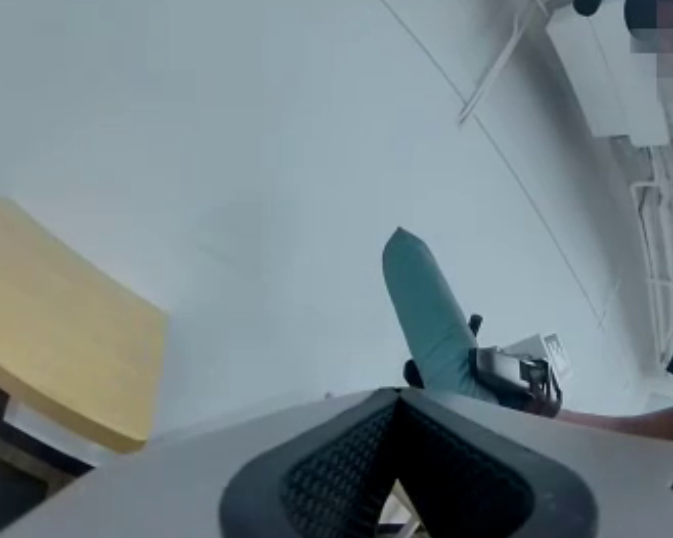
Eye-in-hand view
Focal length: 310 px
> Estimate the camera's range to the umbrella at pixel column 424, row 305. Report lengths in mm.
288 mm
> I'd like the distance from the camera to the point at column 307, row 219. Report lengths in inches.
42.0 in
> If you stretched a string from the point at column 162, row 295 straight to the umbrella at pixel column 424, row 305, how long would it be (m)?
0.893 m
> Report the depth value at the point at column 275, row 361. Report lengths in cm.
110.7 cm
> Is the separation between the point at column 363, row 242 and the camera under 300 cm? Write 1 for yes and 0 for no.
1
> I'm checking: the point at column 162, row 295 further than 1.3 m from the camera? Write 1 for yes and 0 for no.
0
